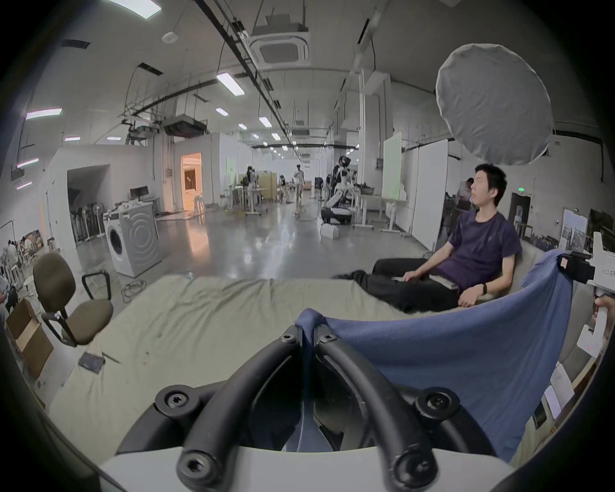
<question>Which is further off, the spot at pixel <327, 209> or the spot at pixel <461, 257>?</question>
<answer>spot at pixel <327, 209></answer>
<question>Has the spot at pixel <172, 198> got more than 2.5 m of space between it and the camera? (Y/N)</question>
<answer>Y.</answer>
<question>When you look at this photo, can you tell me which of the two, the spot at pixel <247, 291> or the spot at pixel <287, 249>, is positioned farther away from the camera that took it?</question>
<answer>spot at pixel <287, 249></answer>
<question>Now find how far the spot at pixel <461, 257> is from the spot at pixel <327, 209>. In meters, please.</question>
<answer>3.46</answer>
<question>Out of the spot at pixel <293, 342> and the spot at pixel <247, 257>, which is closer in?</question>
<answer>spot at pixel <293, 342></answer>
